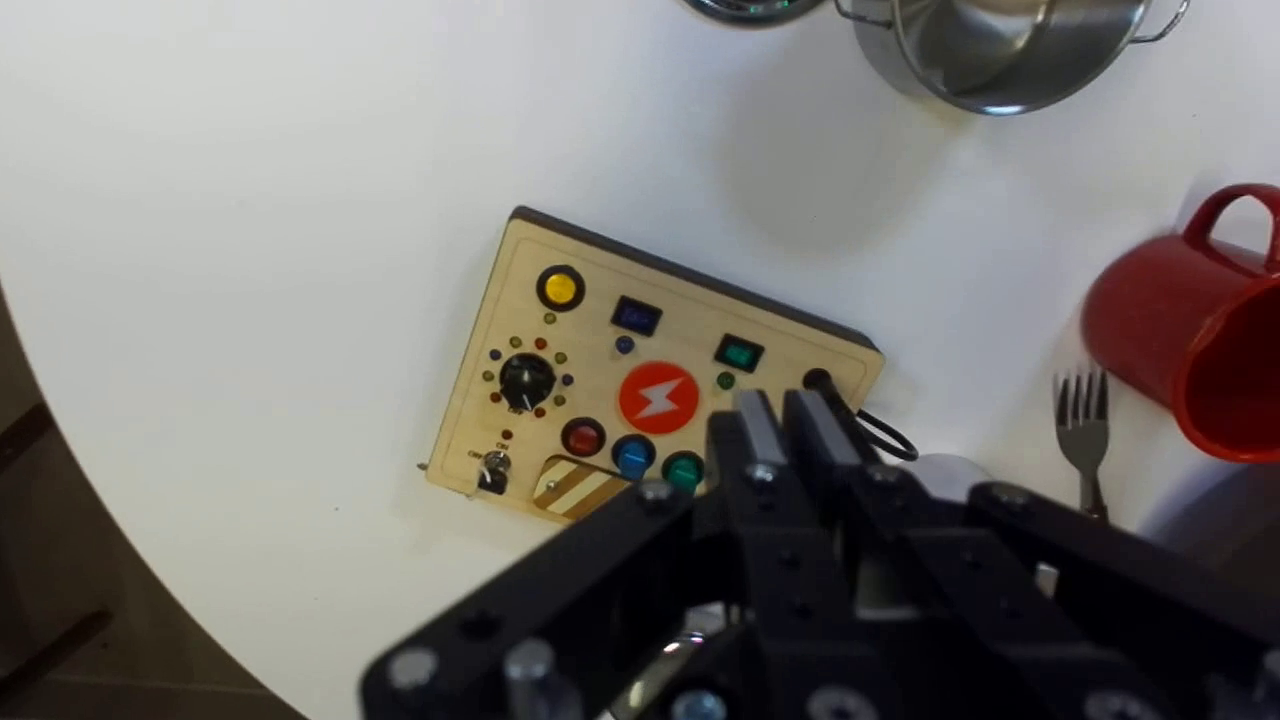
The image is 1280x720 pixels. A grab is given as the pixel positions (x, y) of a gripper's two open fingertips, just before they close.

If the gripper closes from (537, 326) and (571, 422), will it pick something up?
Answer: No

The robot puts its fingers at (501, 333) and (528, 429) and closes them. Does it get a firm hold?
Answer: Yes

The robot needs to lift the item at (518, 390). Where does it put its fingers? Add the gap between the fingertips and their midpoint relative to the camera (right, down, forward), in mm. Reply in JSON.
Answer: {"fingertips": [[517, 325], [532, 432]], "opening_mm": 56, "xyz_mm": [-56, 9, 355]}

